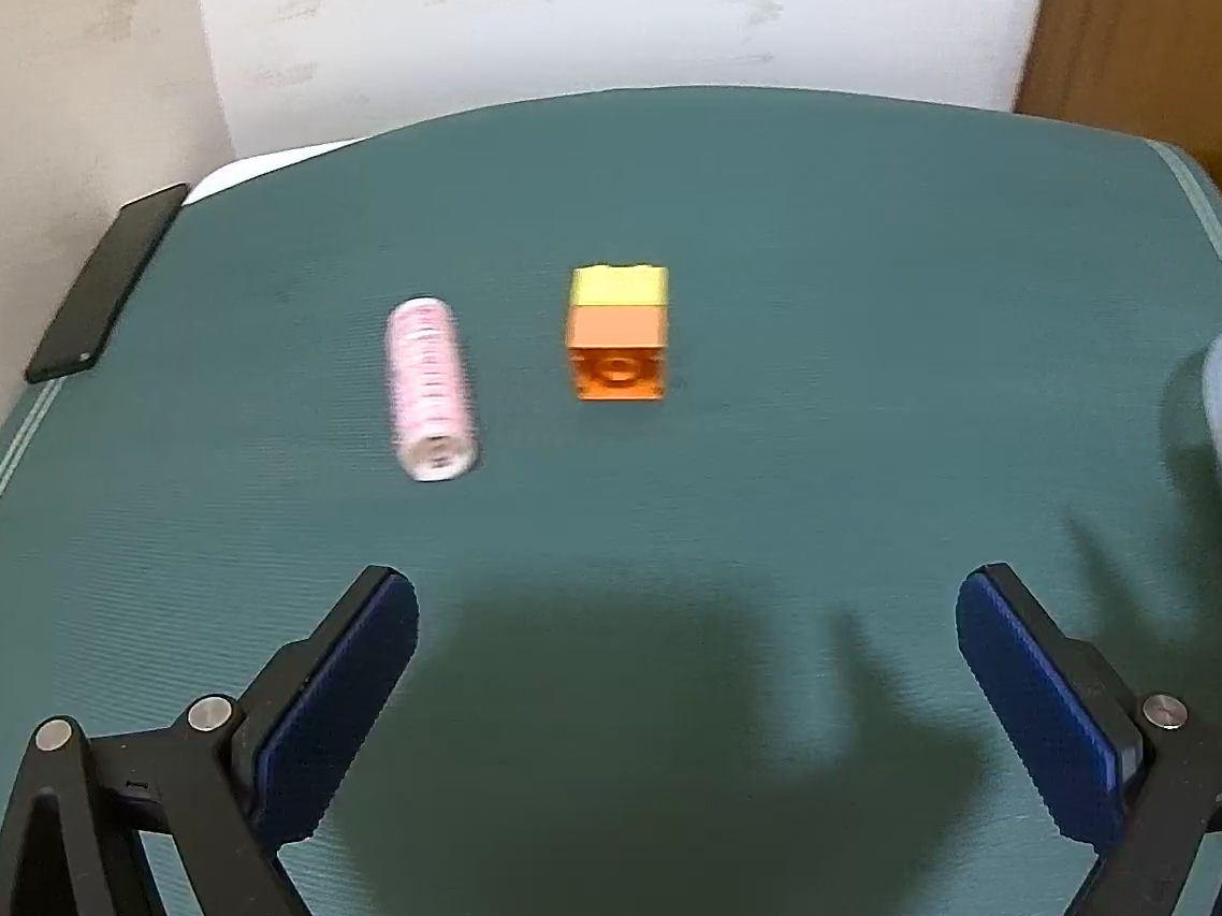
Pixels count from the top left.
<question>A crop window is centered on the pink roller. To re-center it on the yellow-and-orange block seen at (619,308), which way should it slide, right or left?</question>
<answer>Right.</answer>
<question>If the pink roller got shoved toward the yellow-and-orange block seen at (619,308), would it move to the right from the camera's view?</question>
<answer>Yes.</answer>
